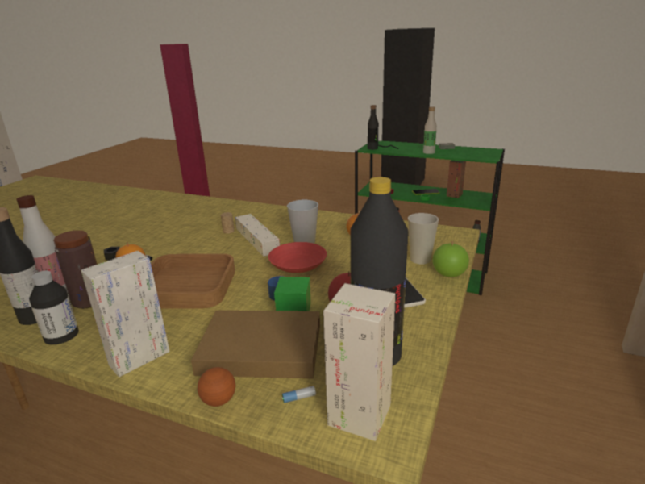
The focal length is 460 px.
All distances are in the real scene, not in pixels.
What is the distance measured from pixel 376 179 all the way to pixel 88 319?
0.65m

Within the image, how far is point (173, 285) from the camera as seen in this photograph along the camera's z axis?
1018 millimetres

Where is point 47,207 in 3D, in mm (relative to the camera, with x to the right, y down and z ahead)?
(-911, -113, 1510)

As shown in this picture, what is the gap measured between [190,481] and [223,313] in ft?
3.25

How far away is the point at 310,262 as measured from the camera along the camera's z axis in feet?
3.59

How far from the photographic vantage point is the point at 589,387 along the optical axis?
187.1 centimetres

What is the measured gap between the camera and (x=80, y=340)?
2.793 ft

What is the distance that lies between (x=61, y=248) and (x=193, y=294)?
0.27m

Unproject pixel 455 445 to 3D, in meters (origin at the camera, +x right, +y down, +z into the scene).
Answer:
(0.478, 0.730, 1.635)

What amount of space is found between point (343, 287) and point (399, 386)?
0.709 feet

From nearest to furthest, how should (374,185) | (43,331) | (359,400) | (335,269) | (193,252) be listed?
(359,400) < (374,185) < (43,331) < (335,269) < (193,252)

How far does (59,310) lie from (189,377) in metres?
0.28

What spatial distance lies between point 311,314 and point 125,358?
0.32 meters

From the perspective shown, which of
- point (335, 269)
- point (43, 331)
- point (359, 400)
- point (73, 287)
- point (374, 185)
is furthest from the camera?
point (335, 269)

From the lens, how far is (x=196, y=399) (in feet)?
2.31

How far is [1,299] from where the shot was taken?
3.250 feet

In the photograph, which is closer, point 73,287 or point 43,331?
point 43,331

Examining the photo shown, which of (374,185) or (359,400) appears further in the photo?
(374,185)

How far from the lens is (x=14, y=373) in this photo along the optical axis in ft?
5.88

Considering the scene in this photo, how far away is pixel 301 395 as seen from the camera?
69.2cm

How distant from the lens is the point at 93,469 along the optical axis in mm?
1591

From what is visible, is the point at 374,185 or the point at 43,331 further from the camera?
the point at 43,331

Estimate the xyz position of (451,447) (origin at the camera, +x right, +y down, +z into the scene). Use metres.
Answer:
(0.459, 0.733, 1.630)
